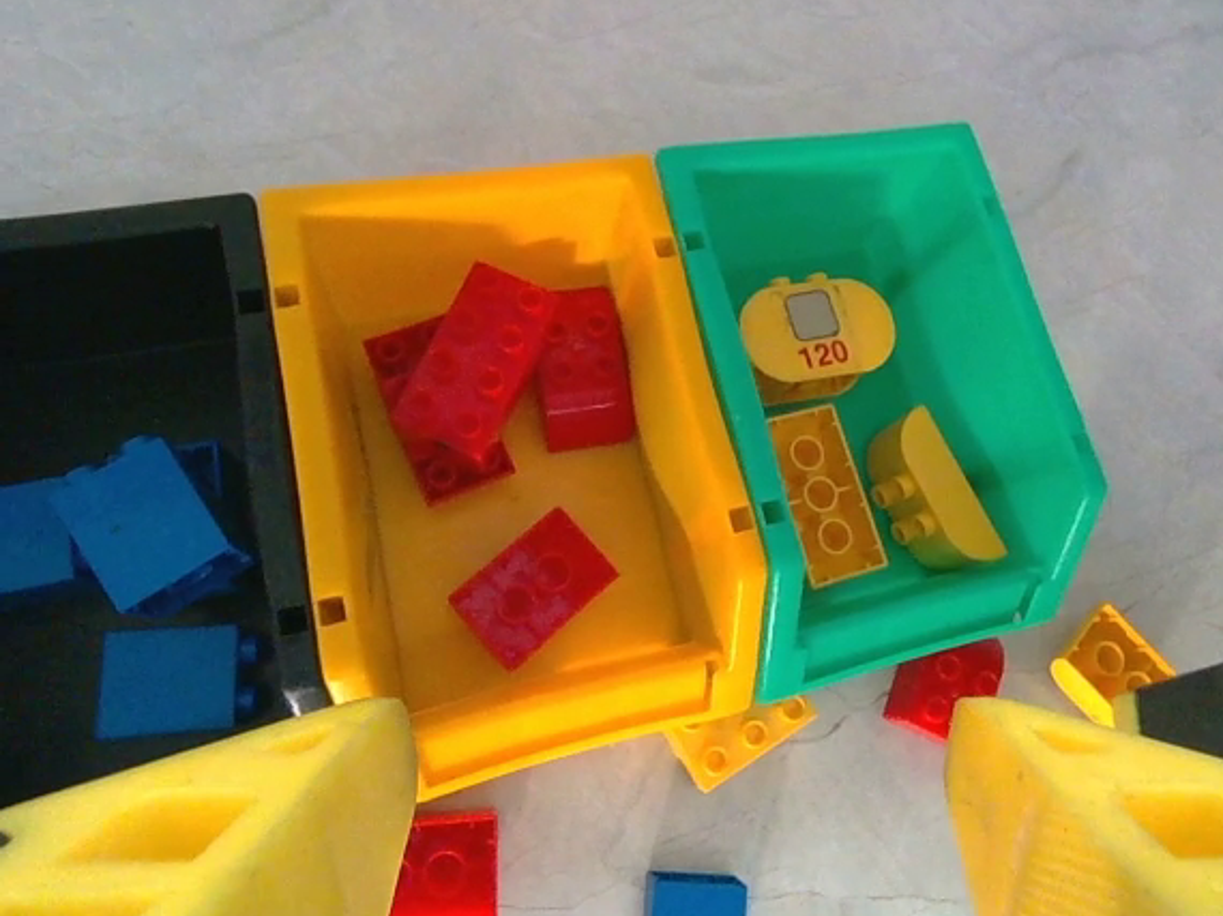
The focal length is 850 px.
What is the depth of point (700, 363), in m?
0.257
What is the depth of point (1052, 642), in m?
0.340
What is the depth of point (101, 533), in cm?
22.7
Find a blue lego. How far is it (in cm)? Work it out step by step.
Position in the image: (698, 908)
Opposite edges: (644, 905), (747, 905)
Size in the image = 747 - 644 = 103 px
True size ≈ 3.4 cm
Distance = focal length * true size / size in the image = 850 * 3.4 / 103 = 28.1 cm
